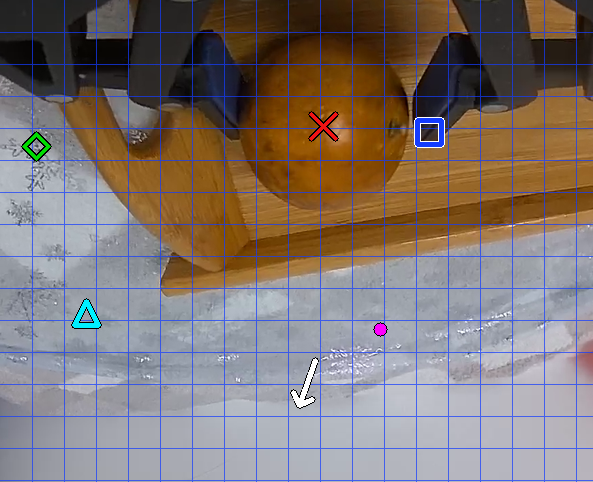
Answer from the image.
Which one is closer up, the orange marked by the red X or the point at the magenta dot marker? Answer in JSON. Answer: {"estimate": "orange marked by the red X"}
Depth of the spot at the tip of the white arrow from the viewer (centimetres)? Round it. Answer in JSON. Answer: {"estimate_cm": 52}
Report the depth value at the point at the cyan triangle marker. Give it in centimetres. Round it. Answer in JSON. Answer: {"estimate_cm": 29}
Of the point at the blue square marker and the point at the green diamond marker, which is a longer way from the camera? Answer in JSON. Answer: {"estimate": "point at the green diamond marker"}
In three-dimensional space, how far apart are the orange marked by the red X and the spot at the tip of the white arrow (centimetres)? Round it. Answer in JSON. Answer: {"estimate_cm": 45}
